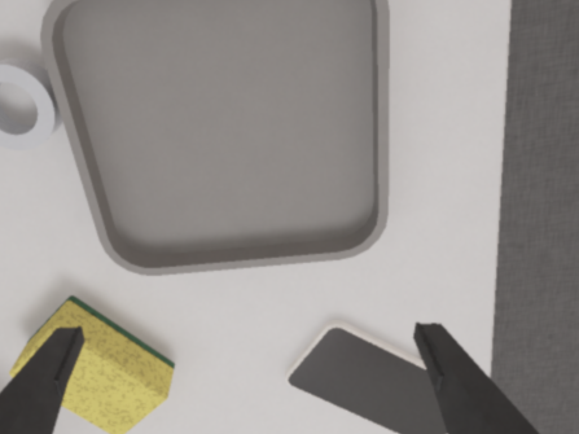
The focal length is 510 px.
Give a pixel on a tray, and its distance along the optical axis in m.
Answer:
[226,119], 0.313 m

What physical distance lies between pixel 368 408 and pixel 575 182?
2.675 ft

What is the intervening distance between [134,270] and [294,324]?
0.131 metres

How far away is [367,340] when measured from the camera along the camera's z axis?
39.5 centimetres

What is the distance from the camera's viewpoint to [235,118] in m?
0.313

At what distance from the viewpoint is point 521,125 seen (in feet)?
3.212

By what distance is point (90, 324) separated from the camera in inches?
14.45

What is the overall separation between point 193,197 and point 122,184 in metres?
0.048

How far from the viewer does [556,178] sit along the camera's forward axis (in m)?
1.034

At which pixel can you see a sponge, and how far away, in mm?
(106, 369), 362 mm

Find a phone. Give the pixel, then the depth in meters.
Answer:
(369, 381), 0.415 meters

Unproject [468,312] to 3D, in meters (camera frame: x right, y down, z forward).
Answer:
(0.134, 0.072, 0.396)

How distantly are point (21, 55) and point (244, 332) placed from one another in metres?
0.248

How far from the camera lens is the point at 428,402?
428mm

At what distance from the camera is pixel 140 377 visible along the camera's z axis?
0.370 meters

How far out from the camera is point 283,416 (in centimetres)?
44.3

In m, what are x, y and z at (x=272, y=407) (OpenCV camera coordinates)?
(-0.015, 0.164, 0.438)
